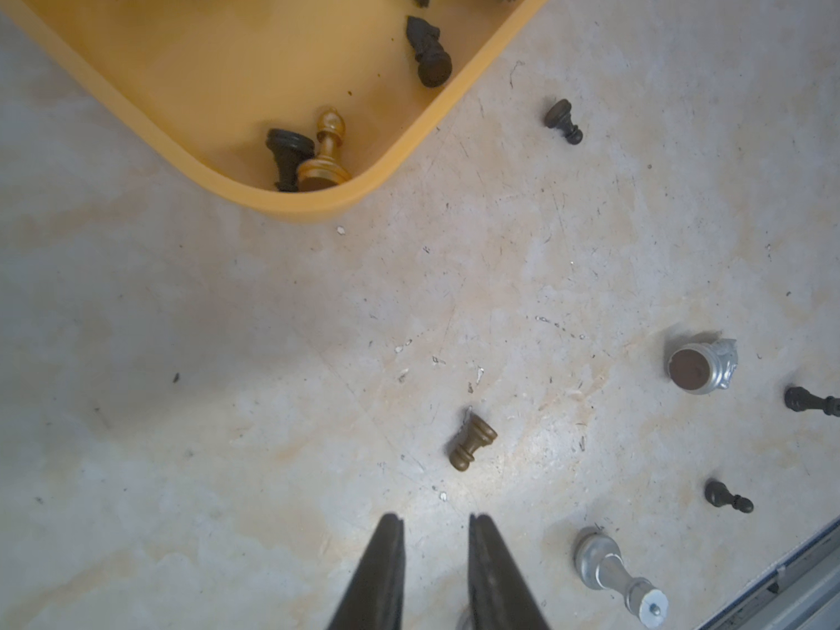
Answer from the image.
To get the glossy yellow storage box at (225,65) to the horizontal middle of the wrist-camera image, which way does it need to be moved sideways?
Right.

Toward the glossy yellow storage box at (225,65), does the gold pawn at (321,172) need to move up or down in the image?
Up.

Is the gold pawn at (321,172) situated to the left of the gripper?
Yes.

